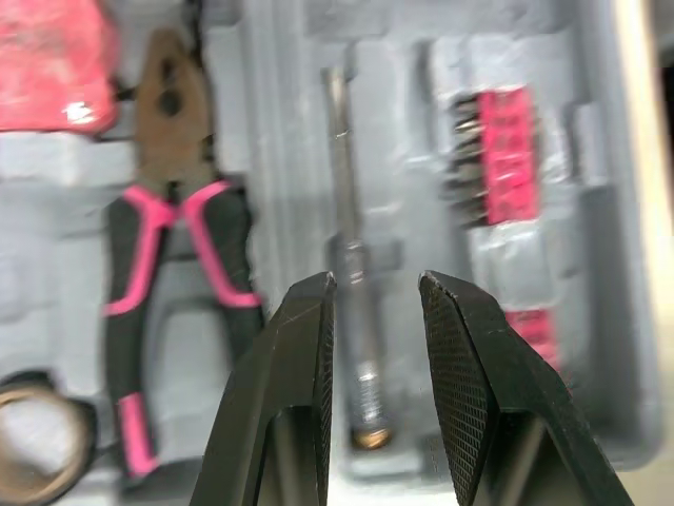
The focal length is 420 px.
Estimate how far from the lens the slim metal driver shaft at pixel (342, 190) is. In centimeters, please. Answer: About 14.6 cm.
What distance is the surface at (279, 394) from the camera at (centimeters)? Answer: About 6.0 cm.
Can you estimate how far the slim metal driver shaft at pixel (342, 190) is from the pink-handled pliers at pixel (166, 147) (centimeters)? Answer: About 6.2 cm.
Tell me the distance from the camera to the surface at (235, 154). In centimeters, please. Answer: About 14.3 cm.
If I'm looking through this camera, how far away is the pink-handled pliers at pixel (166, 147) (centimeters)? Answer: About 13.9 cm.
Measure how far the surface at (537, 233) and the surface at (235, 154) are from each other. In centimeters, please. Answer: About 11.1 cm.
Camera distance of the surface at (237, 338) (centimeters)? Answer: About 13.8 cm.
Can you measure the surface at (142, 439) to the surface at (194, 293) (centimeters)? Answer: About 4.9 cm.
